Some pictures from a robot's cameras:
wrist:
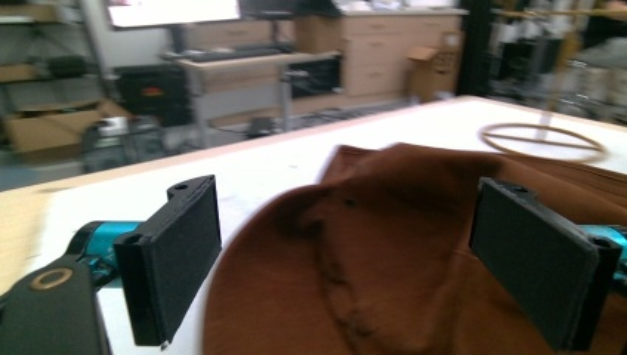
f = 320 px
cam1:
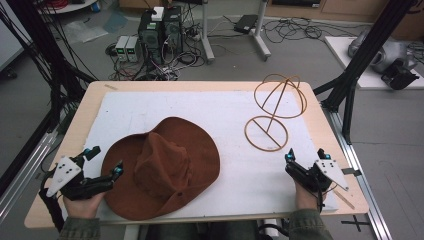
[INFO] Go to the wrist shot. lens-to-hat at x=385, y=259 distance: 22 centimetres.
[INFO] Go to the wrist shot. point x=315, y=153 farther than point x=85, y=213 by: 15 centimetres.
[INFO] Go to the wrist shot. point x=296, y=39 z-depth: 171 centimetres.
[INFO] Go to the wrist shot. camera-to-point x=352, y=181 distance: 23 centimetres.
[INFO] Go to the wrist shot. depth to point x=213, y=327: 15 centimetres.
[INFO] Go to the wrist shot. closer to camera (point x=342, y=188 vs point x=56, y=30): Point x=342, y=188.
